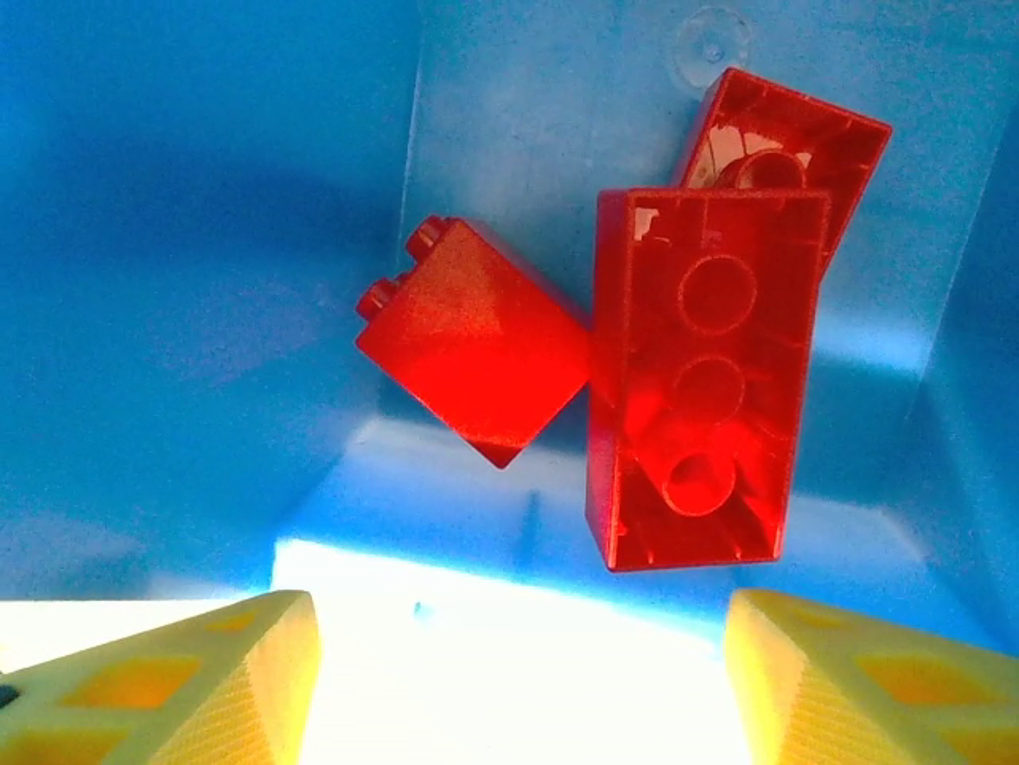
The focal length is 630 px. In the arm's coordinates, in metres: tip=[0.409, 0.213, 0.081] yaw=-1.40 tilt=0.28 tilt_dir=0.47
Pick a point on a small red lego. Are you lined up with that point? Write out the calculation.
Small red lego: pixel (468, 330)
Going straight down, the gripper lands at: (539, 495)
Error right in the picture ≈ -0.010 m
Error up in the picture ≈ 0.040 m
Picture right, in the arm's axes = (cos(yaw), sin(yaw)) = (cos(-1.40), sin(-1.40)) = (0.170, -0.985)
Picture up, in the arm's axes = (-sin(yaw), cos(yaw)) = (0.985, 0.170)
Move = error right · picture right + error up · picture up = -0.010 · (0.170, -0.985) + 0.040 · (0.985, 0.170) = (0.038, 0.017) m
Target = tip + move = (0.409, 0.213) + (0.038, 0.017) = (0.447, 0.230) m
Length of the move = √(0.038² + 0.017²) = 0.042 m
Lined up (within 0.02 m)? 0.042 ≥ 0.02, so no
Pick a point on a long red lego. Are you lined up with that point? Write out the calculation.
Long red lego: pixel (761, 134)
Going straight down, the gripper lands at: (539, 495)
Error right in the picture ≈ 0.045 m
Error up in the picture ≈ 0.078 m
Picture right, in the arm's axes = (cos(yaw), sin(yaw)) = (cos(-1.40), sin(-1.40)) = (0.170, -0.985)
Picture up, in the arm's axes = (-sin(yaw), cos(yaw)) = (0.985, 0.170)
Move = error right · picture right + error up · picture up = 0.045 · (0.170, -0.985) + 0.078 · (0.985, 0.170) = (0.084, -0.031) m
Target = tip + move = (0.409, 0.213) + (0.084, -0.031) = (0.493, 0.182) m
Length of the move = √(0.084² + (-0.031)²) = 0.090 m
Lined up (within 0.02 m)? 0.090 ≥ 0.02, so no
